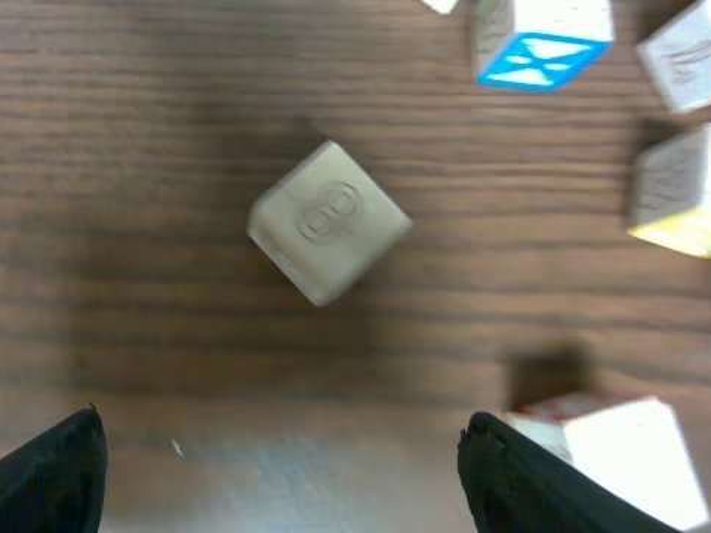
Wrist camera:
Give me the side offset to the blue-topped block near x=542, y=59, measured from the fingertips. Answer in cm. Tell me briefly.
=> Roughly 8.6 cm right for the blue-topped block near x=542, y=59.
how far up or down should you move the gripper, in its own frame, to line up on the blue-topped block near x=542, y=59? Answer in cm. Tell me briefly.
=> Move the gripper 6.4 cm up.
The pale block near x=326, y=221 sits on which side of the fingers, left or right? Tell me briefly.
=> right
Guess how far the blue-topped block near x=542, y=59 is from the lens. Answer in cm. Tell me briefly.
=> Estimated at 15.8 cm.
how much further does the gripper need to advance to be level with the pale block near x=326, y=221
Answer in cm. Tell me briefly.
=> Still 4.5 cm.
